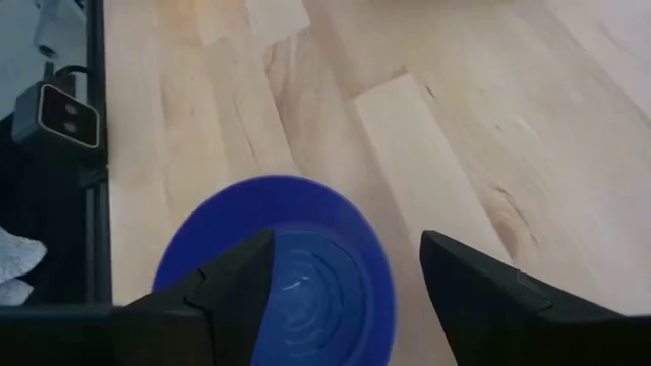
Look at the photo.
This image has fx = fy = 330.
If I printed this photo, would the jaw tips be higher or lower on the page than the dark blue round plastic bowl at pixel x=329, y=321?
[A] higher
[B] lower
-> A
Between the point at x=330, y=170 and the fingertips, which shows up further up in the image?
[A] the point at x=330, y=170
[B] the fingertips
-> A
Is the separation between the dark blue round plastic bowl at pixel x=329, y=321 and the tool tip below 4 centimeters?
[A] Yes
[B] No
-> B
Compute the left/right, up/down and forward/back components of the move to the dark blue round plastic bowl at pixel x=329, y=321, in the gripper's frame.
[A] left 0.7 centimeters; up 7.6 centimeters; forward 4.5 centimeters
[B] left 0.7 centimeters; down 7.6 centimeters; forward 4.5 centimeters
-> B
